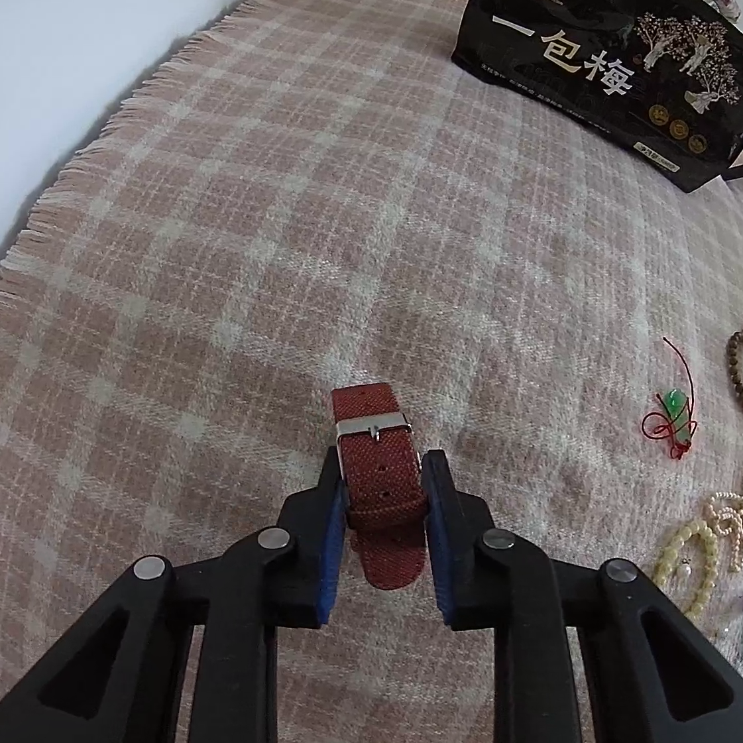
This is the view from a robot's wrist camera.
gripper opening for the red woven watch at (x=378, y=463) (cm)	1.9
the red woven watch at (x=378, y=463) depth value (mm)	103
